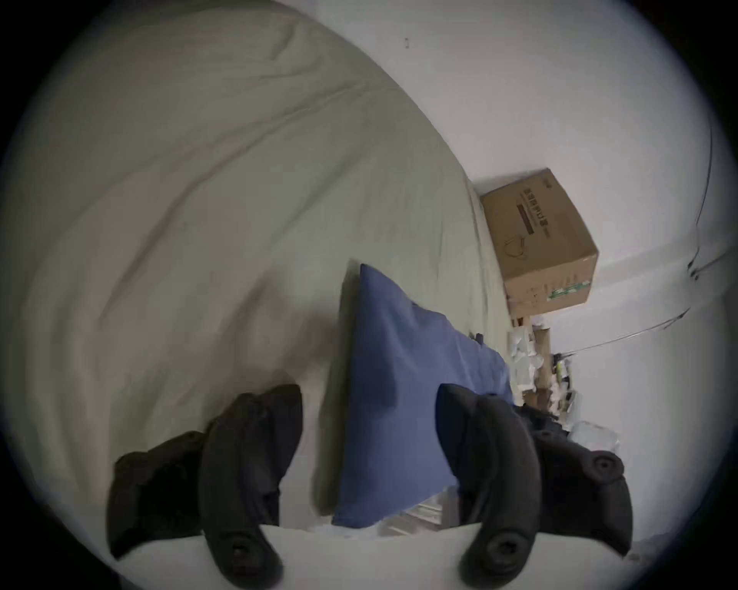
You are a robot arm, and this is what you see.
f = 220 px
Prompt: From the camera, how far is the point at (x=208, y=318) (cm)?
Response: Looks like 7.8 cm.

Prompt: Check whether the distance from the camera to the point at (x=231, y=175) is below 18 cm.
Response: Yes

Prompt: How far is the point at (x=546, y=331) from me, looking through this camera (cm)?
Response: Approximately 148.6 cm.

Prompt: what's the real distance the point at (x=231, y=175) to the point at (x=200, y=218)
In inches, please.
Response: Approximately 1.4 in.

